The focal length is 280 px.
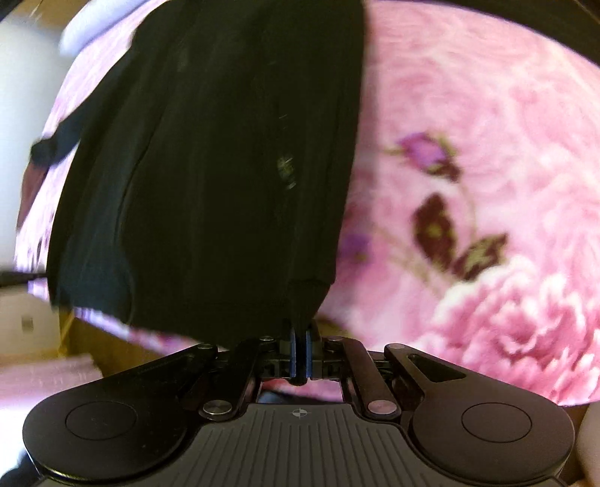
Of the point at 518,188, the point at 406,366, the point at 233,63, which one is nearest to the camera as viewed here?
the point at 406,366

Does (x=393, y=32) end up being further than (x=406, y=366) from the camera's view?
Yes

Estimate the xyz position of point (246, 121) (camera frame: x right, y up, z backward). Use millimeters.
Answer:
(-35, 103, -193)

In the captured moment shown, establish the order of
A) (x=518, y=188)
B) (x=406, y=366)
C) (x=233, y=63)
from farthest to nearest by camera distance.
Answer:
(x=233, y=63), (x=518, y=188), (x=406, y=366)

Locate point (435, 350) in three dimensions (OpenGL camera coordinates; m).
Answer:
(0.092, -0.061, -0.152)

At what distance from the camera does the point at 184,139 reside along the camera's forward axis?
0.215 m

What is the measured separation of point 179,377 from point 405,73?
0.239 metres

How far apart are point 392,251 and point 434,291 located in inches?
1.47

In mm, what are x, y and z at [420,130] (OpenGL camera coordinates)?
(90, 88, -165)

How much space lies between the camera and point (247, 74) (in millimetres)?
197

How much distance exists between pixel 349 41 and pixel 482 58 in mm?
116

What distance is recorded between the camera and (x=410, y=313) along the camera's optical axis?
161 mm

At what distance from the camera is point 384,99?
6.96 inches

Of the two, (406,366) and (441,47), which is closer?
(406,366)

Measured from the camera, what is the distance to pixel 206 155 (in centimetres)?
20.2

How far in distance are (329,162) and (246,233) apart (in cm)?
7.1

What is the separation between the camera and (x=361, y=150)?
0.574ft

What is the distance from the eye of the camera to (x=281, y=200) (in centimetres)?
17.8

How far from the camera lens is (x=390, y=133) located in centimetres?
17.4

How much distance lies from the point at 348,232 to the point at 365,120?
8.2 centimetres

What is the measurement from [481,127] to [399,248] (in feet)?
0.363

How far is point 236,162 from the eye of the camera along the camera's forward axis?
0.630 ft

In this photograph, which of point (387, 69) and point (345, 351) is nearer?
point (345, 351)
